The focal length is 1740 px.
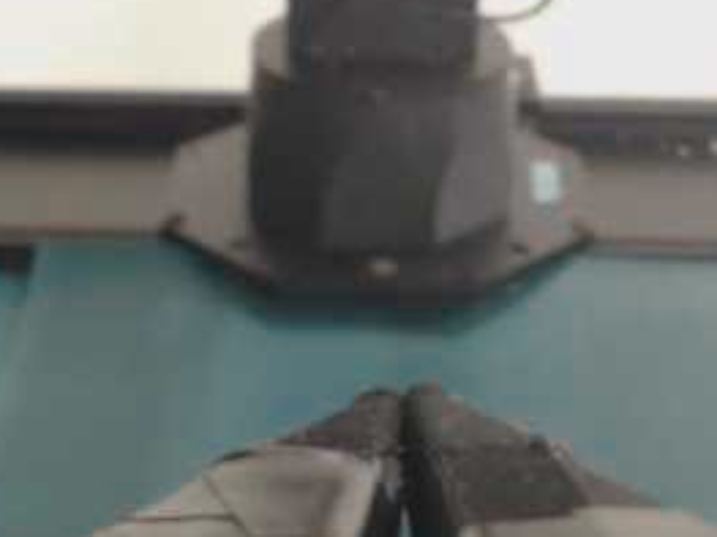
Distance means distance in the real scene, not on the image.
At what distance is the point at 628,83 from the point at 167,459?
93.9cm

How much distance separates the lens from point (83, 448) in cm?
69.5

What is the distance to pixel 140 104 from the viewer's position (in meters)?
0.995

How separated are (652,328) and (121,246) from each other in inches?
10.31

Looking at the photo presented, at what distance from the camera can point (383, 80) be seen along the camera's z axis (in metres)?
0.785

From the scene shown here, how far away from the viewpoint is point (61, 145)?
3.207ft

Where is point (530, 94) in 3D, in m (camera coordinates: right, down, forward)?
(0.096, -0.097, 0.970)

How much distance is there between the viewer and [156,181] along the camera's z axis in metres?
0.937

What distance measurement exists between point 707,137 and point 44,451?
0.455 metres

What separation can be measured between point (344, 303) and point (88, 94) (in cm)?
28.5

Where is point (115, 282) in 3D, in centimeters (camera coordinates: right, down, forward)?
(-11.4, 0.6, 81.8)

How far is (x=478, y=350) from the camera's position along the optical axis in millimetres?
764

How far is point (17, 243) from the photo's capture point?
0.851 meters

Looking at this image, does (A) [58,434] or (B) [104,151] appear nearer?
(A) [58,434]

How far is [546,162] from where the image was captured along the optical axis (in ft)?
2.930

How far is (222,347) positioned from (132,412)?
0.062m

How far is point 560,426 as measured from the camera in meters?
0.711

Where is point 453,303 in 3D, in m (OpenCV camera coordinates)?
(0.043, 0.016, 0.790)

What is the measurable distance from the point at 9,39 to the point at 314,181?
829 millimetres
